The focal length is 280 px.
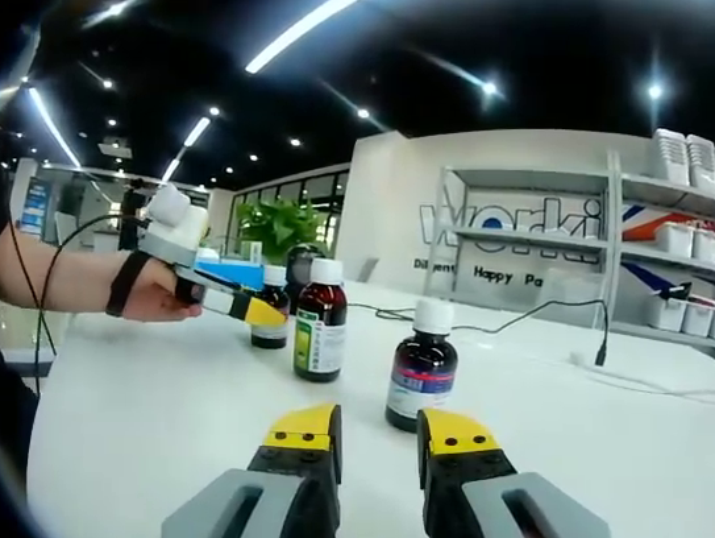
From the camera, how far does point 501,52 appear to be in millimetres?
1540

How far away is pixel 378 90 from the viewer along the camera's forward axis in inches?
101.47

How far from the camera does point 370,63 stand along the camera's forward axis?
217.3 centimetres

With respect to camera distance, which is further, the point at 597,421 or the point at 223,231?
the point at 223,231

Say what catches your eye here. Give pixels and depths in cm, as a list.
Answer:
- blue-and-red label [420, 369]: 17.9 cm

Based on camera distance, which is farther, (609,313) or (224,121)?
(224,121)

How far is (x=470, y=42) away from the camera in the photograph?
5.138 feet

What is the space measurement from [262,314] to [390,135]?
11.940 ft

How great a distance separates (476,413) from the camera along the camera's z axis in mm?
213

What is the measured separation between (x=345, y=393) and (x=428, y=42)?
2561 mm

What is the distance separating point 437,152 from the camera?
295.4cm

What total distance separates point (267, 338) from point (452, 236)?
2712 mm

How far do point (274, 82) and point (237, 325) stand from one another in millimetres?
3265

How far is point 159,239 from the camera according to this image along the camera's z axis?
0.797 ft

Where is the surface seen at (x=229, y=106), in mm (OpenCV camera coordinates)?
(-1851, -2252, 3123)

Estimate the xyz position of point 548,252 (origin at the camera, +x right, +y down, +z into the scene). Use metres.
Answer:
(1.725, -0.162, 2.107)

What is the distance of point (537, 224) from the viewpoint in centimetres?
220.5

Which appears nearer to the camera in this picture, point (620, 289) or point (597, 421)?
point (597, 421)
